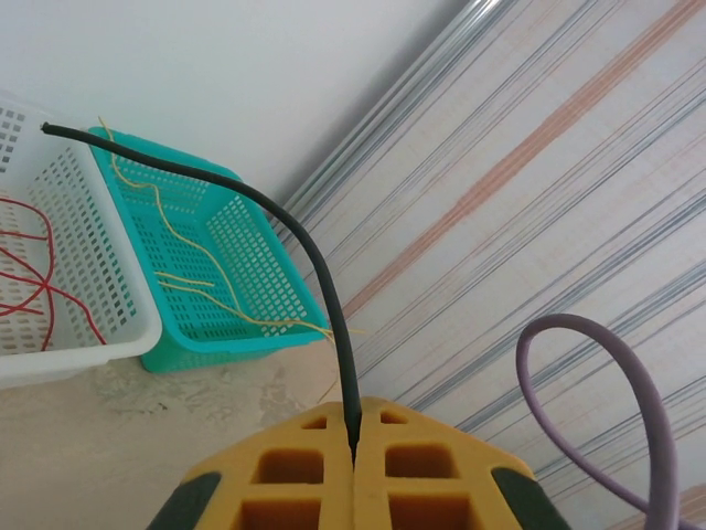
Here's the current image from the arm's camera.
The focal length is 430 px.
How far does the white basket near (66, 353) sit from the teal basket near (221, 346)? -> 14.9 cm
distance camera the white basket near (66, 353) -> 32.6 cm
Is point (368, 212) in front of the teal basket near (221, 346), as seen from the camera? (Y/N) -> N
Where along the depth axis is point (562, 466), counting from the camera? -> 64.4 cm
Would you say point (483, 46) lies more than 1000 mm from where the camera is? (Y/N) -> N
